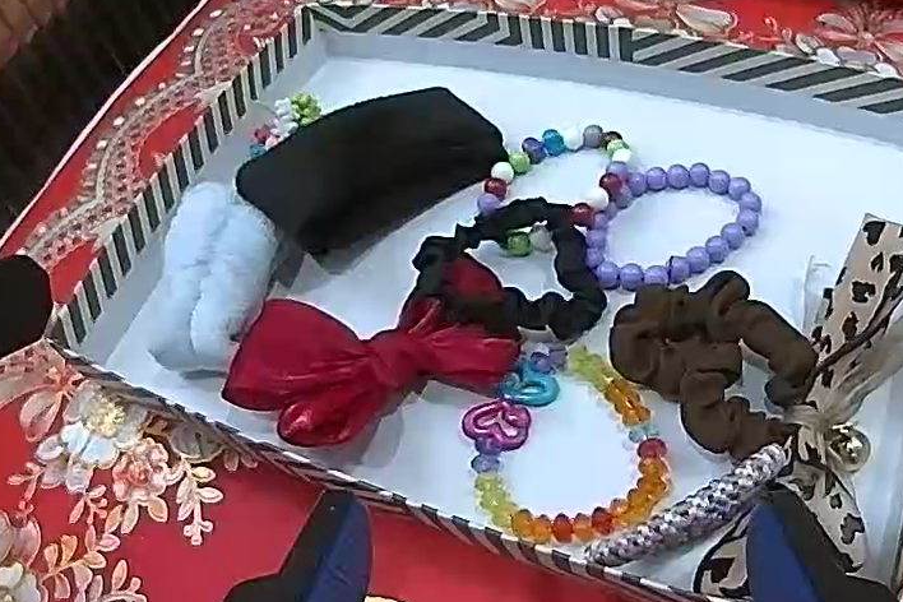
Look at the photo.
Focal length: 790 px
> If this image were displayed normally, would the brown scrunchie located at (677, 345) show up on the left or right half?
right
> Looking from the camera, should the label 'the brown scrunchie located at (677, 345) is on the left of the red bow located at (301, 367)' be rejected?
yes
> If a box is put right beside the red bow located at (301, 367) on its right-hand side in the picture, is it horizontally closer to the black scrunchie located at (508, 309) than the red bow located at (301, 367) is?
yes
